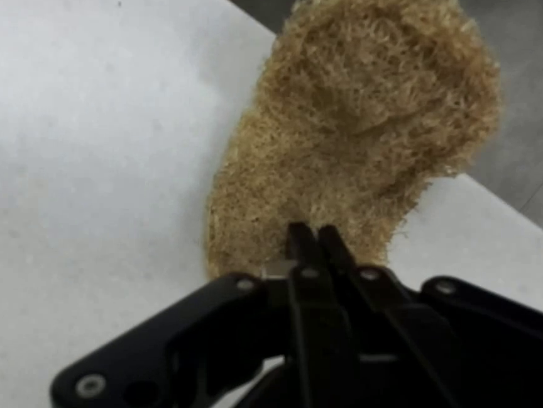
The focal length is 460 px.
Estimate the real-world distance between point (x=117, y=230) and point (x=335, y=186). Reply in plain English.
I get 8.7 cm.
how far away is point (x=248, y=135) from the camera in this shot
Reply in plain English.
About 16.6 cm.
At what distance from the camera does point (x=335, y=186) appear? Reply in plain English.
I'd estimate 17.0 cm.
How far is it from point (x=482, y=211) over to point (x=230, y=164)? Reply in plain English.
It's about 10.4 cm.
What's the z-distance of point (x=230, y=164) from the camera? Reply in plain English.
Its depth is about 16.9 cm.
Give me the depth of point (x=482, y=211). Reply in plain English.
The camera is 19.4 cm from point (x=482, y=211).
